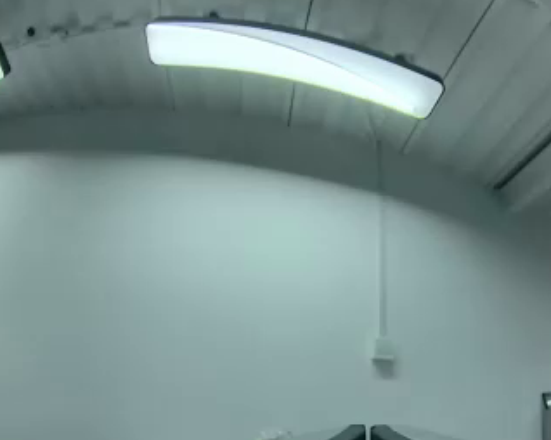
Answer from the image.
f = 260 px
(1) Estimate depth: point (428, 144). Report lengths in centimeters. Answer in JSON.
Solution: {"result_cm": 150.7}
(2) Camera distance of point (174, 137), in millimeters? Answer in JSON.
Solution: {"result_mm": 1583}
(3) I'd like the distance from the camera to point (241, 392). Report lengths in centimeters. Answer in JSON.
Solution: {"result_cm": 83.4}
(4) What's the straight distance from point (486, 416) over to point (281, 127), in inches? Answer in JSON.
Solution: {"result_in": 76.3}
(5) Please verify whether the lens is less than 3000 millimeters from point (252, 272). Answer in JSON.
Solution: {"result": true}
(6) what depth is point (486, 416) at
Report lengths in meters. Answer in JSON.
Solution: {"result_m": 0.689}
